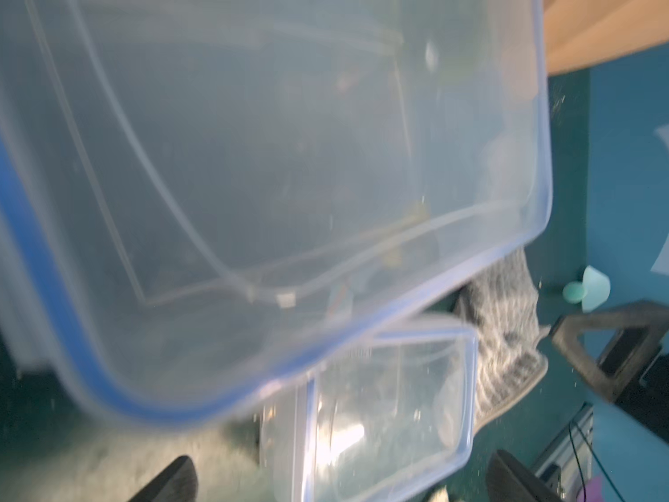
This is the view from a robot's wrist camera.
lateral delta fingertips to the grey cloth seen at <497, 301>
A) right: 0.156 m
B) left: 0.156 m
A) right: 0.156 m
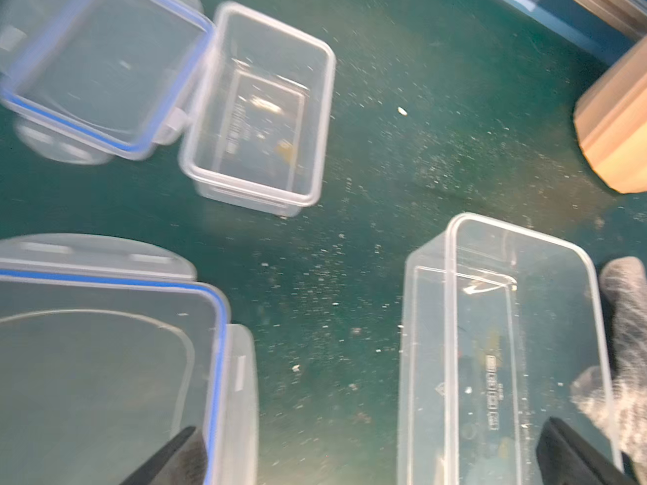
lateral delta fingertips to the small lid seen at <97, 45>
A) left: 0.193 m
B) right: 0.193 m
A) left: 0.193 m
